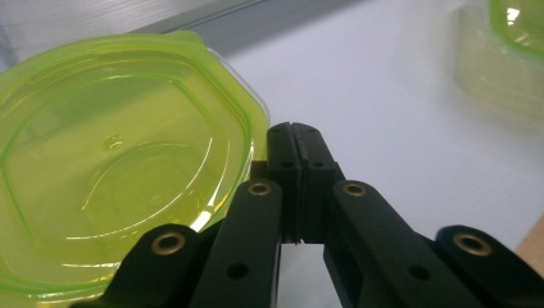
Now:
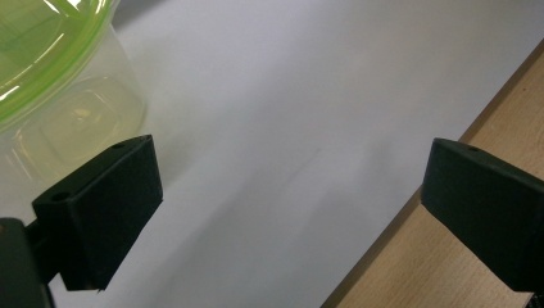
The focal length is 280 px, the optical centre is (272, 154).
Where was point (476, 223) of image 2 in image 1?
on the gripper
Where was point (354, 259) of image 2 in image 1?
out of view
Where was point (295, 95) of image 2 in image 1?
hidden
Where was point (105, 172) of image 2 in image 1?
on the gripper
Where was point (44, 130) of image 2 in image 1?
[64, 195]
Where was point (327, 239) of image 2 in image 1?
out of view
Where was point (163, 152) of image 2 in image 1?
hidden
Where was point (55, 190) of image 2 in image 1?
on the gripper
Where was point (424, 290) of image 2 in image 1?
out of view
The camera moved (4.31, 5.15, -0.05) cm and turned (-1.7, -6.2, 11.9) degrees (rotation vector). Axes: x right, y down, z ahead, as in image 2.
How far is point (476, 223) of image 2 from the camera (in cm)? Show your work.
Same point in image 1: it moves with the camera, so can't triangulate
Depth ≈ 7.4 cm
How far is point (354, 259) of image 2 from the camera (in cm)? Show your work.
Same point in image 1: out of view, so can't triangulate
Depth ≈ 11.2 cm
